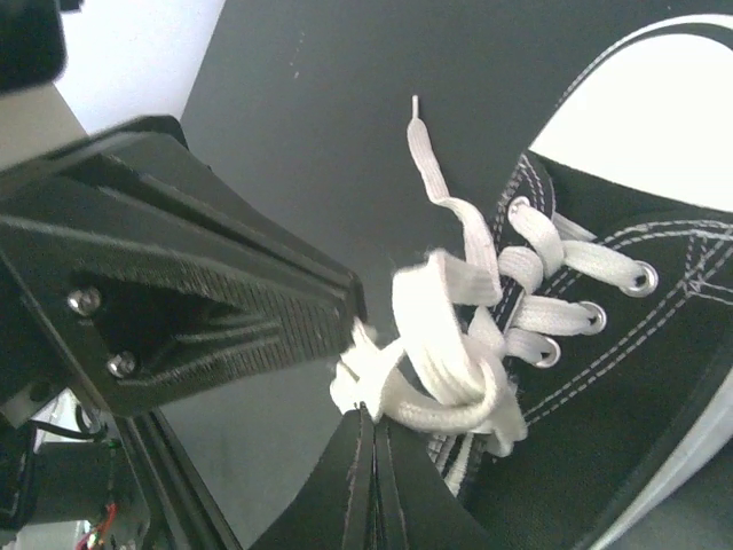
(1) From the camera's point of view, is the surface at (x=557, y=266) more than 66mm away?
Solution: Yes
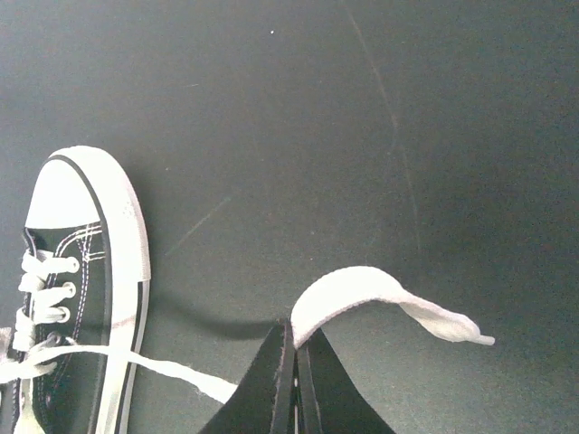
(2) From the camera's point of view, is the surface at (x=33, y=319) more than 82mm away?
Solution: Yes
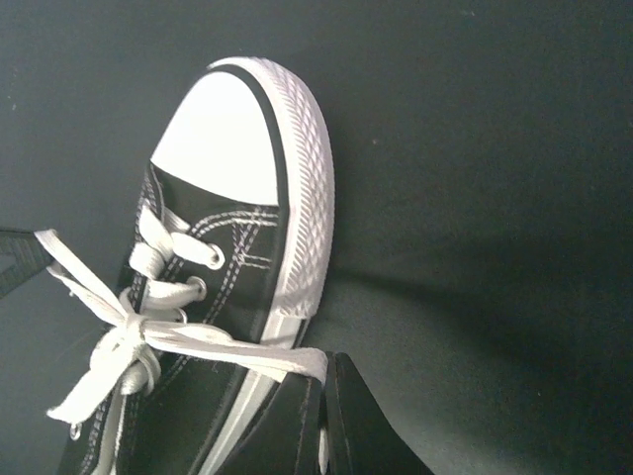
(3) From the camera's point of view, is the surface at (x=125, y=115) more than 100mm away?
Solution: Yes
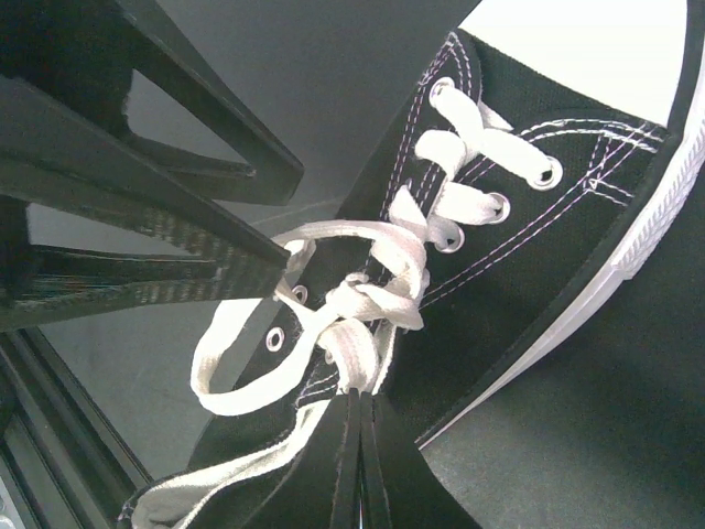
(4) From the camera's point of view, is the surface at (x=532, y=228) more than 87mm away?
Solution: Yes
